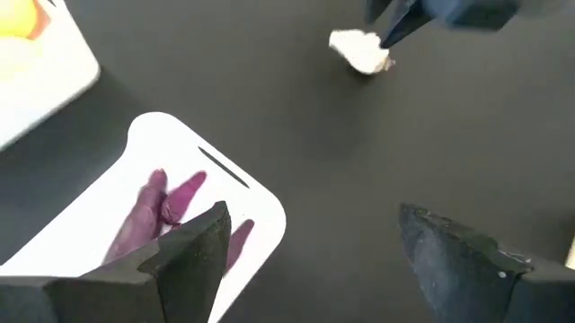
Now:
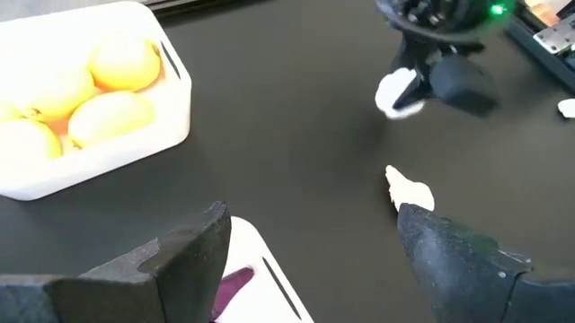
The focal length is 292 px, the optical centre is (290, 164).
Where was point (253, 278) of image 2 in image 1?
[207, 178]
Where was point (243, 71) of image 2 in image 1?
out of view
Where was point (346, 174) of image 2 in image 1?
[275, 61]
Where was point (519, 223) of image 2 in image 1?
[458, 59]
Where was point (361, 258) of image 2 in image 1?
[310, 133]
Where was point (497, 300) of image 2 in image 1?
on the gripper
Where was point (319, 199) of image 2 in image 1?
[254, 92]
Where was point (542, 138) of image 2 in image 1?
out of view
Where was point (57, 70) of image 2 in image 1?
out of view
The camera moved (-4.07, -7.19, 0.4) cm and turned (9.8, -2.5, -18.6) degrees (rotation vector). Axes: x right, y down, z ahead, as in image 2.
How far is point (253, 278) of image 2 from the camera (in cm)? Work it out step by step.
In image 1: (207, 178)
Lens distortion: small
Corrected for the turn = (207, 178) rotated by (-9.8, 2.5, 18.6) degrees = (211, 202)
Parallax in y = 202 − 278 = -76 px
Pixels from centre = 202 − 164 = 38 px
Depth = (focal length × move down − pixels from centre × move ahead) ÷ parallax = (292 × (-7.19) − 38 × 0.4) ÷ (-76) = (-2099.48 − 15.2) ÷ (-76) = -2114.68 ÷ (-76) = 27.8 cm
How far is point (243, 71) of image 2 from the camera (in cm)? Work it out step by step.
In image 1: out of view, so can't triangulate
Depth by eye ≈ 39.3 cm
